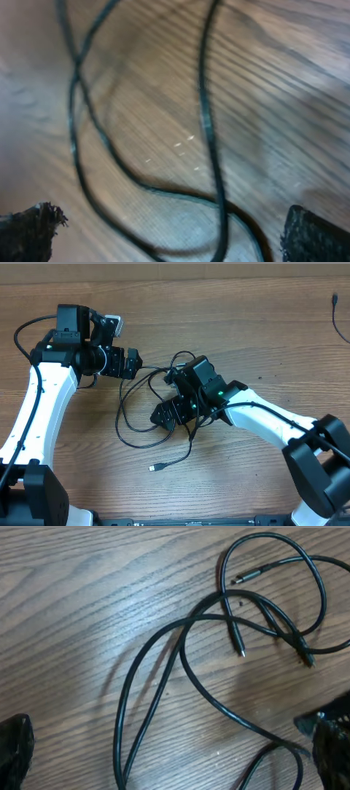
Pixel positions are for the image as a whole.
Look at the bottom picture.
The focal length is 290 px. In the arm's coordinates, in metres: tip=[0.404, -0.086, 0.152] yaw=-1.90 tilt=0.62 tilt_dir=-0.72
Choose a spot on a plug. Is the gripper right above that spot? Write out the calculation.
Plug: pixel (248, 576)
Spot straight below the gripper: (127, 688)
Error right in the image ≈ 0.115 m
Error up in the image ≈ 0.109 m
Image right, in the arm's axes = (cos(yaw), sin(yaw)) = (cos(-1.90), sin(-1.90)) = (-0.323, -0.946)
Image up, in the arm's axes = (-sin(yaw), cos(yaw)) = (0.946, -0.323)
Move = error right × image right + error up × image up = 0.115 × (-0.323, -0.946) + 0.109 × (0.946, -0.323) = (0.066, -0.144) m
New position = tip + move = (0.404, -0.086) + (0.066, -0.144) = (0.470, -0.230) m
Length of the move = √(0.066² + (-0.144)²) = 0.158 m
Lined up (within 0.02 m)? 0.158 ≥ 0.02, so no
